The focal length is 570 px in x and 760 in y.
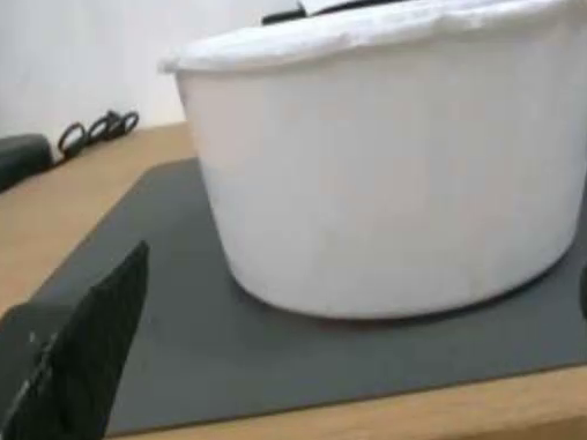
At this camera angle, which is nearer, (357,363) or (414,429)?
(414,429)

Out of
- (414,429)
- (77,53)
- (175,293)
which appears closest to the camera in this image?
(414,429)

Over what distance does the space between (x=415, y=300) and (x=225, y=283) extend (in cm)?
11.5

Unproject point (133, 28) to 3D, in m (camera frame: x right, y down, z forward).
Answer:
(-0.218, -0.196, 0.797)

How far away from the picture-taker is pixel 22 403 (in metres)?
0.081

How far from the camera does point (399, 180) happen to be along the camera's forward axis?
8.40 inches

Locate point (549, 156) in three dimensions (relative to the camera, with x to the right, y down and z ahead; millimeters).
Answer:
(104, -19, 226)

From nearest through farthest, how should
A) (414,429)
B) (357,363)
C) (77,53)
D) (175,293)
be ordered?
(414,429) < (357,363) < (175,293) < (77,53)

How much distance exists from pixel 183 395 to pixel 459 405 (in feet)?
0.354

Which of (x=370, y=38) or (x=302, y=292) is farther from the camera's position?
(x=302, y=292)

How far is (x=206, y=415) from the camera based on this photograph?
21.2 cm

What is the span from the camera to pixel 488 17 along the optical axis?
192 mm

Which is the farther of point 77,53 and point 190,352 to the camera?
point 77,53

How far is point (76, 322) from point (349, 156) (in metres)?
0.133

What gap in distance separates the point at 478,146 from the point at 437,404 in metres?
0.074

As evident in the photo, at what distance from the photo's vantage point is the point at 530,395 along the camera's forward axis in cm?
19.4

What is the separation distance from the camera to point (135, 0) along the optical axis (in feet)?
2.596

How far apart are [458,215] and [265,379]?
0.091 meters

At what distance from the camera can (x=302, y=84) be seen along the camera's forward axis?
0.207 meters

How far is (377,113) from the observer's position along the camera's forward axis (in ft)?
0.673

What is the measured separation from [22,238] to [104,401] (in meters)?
0.378

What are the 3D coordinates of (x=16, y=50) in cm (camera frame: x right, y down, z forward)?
(-37.9, -17.4, 80.2)

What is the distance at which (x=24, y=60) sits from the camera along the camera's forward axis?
80.4 cm
